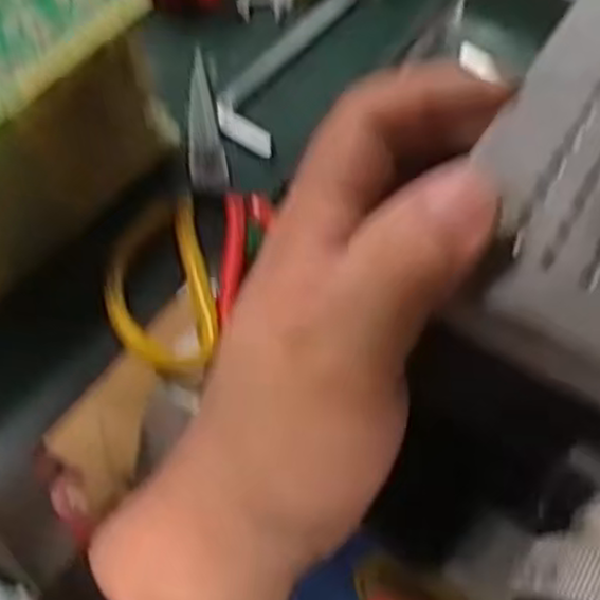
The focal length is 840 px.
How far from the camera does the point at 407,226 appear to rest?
0.20 meters

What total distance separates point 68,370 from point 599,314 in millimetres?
261

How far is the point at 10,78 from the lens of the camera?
33.2 cm

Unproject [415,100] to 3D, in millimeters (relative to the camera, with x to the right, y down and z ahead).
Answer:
(32, -55, 234)

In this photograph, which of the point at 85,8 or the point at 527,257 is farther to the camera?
the point at 85,8

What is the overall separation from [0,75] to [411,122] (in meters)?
0.19

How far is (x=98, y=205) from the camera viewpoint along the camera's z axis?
41.0 centimetres

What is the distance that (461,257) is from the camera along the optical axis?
0.19m

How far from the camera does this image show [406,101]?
0.23 metres

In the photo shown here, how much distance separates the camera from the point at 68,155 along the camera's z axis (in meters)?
0.38

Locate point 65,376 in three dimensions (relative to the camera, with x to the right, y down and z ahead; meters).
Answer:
(-0.110, 0.036, 0.388)

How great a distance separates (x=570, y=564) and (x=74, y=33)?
28.5 cm

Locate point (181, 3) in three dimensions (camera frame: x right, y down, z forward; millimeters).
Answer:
(-69, -174, 490)

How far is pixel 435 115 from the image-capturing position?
0.24m

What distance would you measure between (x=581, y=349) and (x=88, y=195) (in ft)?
0.89

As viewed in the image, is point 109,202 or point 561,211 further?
point 109,202

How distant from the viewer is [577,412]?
0.22 m

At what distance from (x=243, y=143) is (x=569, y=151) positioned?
0.25m

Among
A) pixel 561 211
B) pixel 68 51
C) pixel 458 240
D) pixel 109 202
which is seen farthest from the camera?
pixel 109 202

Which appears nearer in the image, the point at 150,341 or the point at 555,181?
the point at 555,181

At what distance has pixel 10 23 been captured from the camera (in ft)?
1.16

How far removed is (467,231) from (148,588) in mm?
126

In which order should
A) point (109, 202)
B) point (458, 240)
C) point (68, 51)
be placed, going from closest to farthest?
point (458, 240) → point (68, 51) → point (109, 202)
